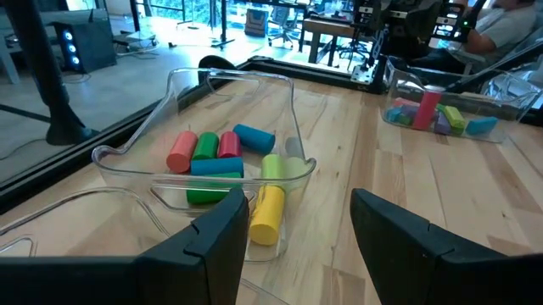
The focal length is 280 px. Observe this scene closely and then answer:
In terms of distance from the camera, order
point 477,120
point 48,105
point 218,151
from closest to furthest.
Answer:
point 218,151 < point 477,120 < point 48,105

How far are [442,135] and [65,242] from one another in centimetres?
60.6

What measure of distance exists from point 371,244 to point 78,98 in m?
3.127

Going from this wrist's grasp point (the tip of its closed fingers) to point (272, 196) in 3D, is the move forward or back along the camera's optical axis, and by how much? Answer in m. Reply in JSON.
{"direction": "forward", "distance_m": 0.190}

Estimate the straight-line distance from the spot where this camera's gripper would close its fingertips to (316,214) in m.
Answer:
0.223

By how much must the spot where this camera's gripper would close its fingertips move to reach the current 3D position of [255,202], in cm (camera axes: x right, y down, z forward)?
(-3.0, 3.2, 18.8)

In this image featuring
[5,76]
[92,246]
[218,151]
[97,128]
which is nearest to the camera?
[92,246]

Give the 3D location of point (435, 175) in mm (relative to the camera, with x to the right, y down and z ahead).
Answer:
(245, 31, 414)

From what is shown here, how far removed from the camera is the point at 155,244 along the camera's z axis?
27.0 centimetres

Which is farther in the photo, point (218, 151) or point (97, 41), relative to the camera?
point (97, 41)

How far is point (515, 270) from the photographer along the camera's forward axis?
4.1cm

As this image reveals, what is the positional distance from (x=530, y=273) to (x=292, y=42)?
508.3cm

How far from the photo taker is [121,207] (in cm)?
30.7

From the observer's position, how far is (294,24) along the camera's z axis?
14.983 feet

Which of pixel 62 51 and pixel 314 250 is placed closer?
pixel 314 250

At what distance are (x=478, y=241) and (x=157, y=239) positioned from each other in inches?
13.81

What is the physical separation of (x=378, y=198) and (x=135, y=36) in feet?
15.835

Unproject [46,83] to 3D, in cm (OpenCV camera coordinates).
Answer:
(-145.1, -45.9, 172.9)

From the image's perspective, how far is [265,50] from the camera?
14.345 feet

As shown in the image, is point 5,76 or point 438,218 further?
point 5,76

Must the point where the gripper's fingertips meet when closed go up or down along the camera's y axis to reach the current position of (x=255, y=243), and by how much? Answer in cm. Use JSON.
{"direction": "down", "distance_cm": 7.1}

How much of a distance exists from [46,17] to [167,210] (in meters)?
3.806

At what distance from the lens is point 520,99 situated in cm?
50.3

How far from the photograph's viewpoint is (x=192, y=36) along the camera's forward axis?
15.498ft

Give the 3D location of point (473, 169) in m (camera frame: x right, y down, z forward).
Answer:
(0.320, 0.023, 0.438)

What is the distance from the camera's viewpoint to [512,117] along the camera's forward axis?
1.648ft

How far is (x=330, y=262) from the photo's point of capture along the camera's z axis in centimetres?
27.0
